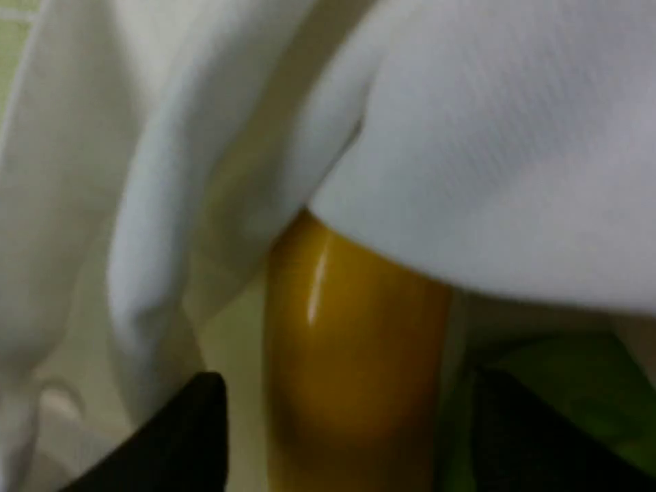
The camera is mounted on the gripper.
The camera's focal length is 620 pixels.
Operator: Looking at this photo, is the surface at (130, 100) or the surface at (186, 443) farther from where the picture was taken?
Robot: surface at (130, 100)
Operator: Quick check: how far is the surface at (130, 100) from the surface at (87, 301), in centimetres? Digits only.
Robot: 6.7
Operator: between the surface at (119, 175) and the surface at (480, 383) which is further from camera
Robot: surface at (119, 175)
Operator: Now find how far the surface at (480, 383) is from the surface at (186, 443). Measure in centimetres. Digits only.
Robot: 5.1
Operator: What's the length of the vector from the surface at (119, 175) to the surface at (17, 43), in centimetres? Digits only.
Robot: 4.2
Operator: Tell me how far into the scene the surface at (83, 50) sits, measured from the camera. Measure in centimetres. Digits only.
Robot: 15.5
